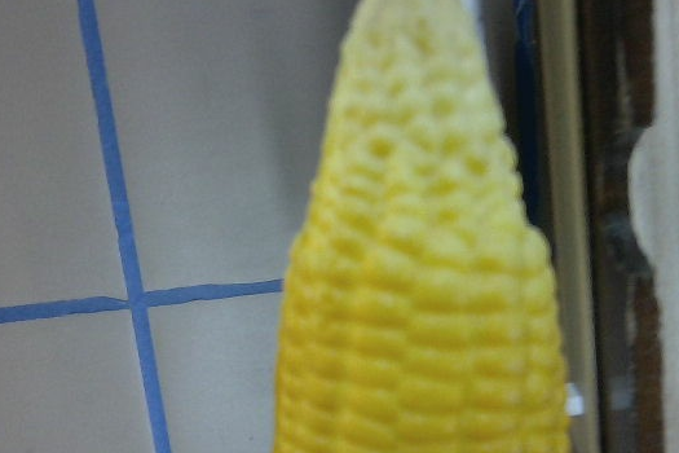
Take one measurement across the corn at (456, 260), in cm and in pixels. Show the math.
True size: about 4.4 cm
Edge pixels: (291, 260), (549, 260)
Size in pixels = 549 - 291 = 258 px
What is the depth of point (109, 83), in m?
0.345
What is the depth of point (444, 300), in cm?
9.3
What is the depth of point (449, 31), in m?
0.101
